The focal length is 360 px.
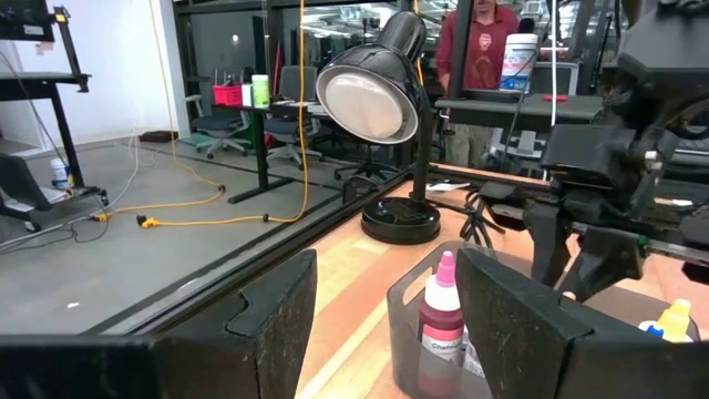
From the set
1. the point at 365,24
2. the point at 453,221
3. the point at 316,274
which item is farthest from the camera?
the point at 365,24

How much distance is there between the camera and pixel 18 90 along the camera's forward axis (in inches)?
86.70

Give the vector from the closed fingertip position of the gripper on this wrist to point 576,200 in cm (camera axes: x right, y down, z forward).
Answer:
(16.3, -2.2, 17.2)

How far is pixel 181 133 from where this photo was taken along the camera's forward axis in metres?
4.380

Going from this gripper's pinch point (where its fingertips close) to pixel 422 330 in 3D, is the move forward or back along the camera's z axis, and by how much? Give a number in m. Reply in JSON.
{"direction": "forward", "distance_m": 0.147}

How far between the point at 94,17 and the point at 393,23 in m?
4.572

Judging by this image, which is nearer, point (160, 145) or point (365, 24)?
point (365, 24)

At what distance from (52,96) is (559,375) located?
128.06 inches

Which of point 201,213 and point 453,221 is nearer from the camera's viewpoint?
point 453,221

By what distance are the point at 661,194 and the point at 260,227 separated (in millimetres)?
2195

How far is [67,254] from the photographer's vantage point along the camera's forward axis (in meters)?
2.102

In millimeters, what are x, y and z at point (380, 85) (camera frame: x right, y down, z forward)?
(24, -122, 372)

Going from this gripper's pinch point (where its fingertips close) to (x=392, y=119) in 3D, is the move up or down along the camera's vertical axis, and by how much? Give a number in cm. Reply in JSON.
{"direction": "up", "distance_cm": 11.2}

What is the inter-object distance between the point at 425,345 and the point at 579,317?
20.5 centimetres

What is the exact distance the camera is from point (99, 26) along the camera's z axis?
3.695 meters

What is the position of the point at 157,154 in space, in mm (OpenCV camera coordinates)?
(-2326, -566, 4147)

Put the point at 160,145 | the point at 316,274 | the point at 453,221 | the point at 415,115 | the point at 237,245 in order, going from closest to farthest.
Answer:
the point at 316,274 < the point at 415,115 < the point at 453,221 < the point at 237,245 < the point at 160,145

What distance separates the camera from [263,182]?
3.099 m

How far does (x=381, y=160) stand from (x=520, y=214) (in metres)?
3.183

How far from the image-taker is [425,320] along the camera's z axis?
24.9cm

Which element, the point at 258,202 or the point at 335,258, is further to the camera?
the point at 258,202

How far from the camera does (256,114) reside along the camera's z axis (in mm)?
2834

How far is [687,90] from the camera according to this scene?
234mm

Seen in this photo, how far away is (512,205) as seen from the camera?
332 mm

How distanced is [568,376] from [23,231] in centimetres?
318.8

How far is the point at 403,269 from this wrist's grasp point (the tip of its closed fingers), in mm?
373

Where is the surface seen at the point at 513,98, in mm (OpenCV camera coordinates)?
(495, -335, 1135)
